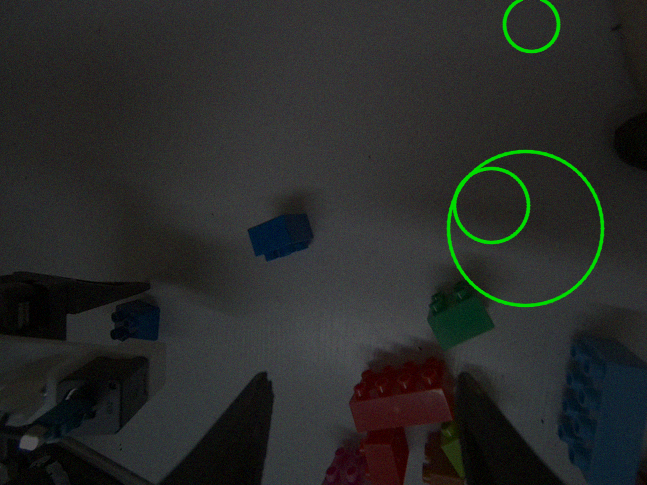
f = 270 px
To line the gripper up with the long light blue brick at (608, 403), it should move 4.7 inches right and 1.6 inches down.
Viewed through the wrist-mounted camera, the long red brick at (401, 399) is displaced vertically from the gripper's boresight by 2.8 inches down.
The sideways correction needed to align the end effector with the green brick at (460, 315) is 2.1 inches right.
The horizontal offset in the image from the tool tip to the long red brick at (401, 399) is 0.9 inches right.
